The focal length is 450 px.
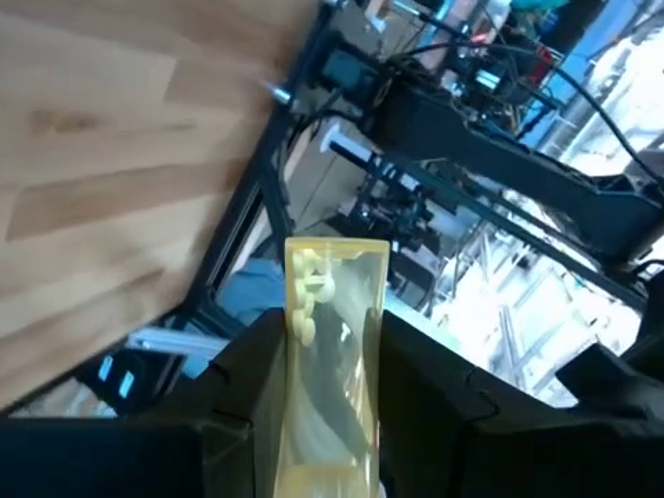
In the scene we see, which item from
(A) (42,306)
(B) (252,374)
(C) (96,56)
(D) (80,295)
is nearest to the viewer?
(B) (252,374)

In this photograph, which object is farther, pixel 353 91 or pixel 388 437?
pixel 353 91

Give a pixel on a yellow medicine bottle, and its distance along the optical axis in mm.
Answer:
(335, 318), 95 mm

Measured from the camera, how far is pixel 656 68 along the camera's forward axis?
335.5 cm

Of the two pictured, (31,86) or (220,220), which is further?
(220,220)

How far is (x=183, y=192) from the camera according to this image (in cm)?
42.4

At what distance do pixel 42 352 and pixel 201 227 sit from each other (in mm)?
213

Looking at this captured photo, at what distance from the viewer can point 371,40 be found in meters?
0.562

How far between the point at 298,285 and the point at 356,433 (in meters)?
0.034

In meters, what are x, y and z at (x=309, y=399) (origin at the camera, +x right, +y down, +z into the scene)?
(-0.005, 0.032, 0.094)

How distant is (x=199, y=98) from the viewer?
1.178 feet

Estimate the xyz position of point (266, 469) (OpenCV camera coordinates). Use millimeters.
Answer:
(-10, 35, 70)

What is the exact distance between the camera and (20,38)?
0.644ft

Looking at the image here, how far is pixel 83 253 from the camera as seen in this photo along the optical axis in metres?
0.335

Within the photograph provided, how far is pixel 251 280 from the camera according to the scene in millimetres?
1918

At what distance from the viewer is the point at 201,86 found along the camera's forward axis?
0.351 meters

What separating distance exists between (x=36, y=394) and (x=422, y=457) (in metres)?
0.441

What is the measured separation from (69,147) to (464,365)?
272 millimetres
